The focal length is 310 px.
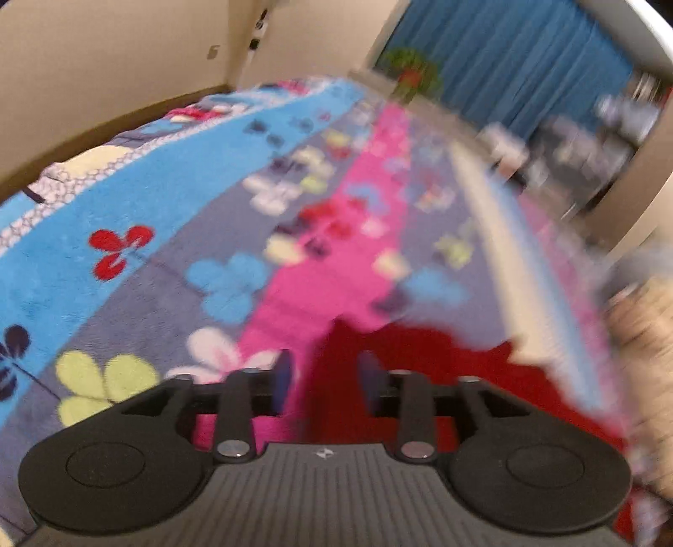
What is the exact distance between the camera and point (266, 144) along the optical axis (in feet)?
1.458

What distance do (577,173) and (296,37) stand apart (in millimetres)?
2018

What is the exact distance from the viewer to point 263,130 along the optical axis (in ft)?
1.558

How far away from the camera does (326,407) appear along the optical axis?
0.701ft

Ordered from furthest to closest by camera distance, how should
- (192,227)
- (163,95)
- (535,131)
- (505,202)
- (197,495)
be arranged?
(535,131) → (163,95) → (505,202) → (192,227) → (197,495)

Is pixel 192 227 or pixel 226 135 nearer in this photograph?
pixel 192 227

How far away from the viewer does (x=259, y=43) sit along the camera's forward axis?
4.516 ft

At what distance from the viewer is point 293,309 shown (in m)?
0.263

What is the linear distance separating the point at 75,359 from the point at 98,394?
0.094ft

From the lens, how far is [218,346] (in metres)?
0.207

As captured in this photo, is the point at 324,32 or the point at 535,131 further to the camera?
the point at 535,131

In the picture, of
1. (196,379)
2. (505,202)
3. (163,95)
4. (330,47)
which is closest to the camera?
(196,379)

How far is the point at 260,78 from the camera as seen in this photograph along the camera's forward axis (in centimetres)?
160.3

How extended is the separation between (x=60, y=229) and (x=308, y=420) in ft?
0.840

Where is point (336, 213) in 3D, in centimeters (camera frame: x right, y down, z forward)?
(1.2, -8.9, 40.1)

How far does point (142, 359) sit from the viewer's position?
0.567 feet

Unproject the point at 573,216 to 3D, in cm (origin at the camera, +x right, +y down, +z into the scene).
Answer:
(181.3, -48.6, 174.6)

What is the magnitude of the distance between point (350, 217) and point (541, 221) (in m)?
1.330

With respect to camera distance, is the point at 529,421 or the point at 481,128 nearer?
the point at 529,421

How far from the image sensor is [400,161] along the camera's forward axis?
27.26 inches

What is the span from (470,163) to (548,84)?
5.213ft

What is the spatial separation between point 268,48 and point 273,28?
135 mm

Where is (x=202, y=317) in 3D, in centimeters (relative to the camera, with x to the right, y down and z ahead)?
(-9.1, 2.6, 21.6)
